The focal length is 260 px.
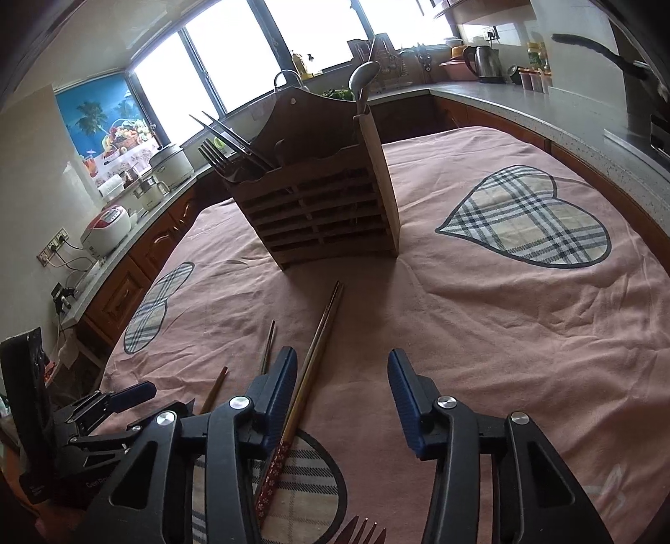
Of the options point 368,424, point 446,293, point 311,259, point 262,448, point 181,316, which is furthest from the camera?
point 181,316

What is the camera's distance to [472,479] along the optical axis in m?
0.044

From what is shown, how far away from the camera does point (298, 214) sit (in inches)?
9.47

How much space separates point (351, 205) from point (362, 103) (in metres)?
0.099

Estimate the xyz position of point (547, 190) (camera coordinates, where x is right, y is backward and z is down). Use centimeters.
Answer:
(25.2, -22.3, -11.8)

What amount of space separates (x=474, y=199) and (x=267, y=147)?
9.76 inches

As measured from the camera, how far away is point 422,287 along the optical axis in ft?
0.692

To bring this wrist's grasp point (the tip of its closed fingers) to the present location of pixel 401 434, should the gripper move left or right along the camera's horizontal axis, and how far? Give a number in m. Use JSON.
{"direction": "right", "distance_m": 0.036}

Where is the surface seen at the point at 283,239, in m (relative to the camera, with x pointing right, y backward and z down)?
(-0.061, -0.270, -0.052)

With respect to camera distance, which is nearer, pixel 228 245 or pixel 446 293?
pixel 446 293

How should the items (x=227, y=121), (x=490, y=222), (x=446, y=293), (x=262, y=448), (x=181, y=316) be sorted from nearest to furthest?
(x=262, y=448) → (x=446, y=293) → (x=490, y=222) → (x=181, y=316) → (x=227, y=121)

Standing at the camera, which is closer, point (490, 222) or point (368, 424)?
point (368, 424)

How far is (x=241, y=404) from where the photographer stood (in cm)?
7.6

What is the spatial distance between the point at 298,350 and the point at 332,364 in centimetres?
3.5

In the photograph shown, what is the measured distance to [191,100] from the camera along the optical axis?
1.517 m

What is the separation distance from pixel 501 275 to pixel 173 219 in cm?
146.9

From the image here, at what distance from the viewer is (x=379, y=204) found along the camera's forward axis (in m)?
0.215

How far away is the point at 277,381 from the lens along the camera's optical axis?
94 millimetres

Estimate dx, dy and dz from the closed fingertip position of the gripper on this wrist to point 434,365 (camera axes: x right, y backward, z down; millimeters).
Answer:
(61, -29, 15)

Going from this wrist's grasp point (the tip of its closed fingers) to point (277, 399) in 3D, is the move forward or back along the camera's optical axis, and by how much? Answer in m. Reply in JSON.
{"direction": "back", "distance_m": 0.043}

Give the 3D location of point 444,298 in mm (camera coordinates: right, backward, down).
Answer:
(83, -194, 9)

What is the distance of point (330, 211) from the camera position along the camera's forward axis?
0.232m

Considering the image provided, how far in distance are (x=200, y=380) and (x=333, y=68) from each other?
195.9 cm

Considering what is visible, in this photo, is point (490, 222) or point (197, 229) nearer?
point (490, 222)

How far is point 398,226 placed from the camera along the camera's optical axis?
27.0 centimetres

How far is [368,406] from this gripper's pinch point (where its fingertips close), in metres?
0.051

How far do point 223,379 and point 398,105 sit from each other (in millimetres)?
1316
